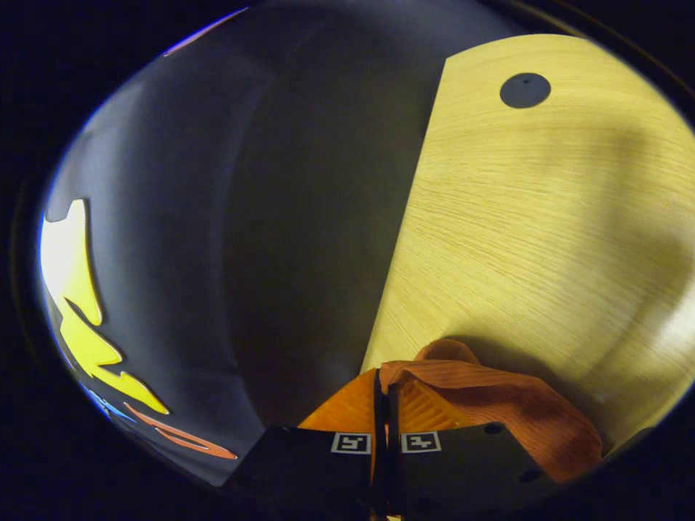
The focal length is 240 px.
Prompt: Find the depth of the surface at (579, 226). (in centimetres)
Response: Roughly 7.9 cm

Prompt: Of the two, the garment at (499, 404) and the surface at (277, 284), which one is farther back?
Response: The surface at (277, 284)

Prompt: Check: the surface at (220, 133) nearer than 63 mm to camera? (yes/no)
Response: No

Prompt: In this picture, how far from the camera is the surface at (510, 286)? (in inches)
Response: Roughly 5.0 in

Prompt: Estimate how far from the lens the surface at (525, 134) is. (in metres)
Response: Roughly 0.110 m

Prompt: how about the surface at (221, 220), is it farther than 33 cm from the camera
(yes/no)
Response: No

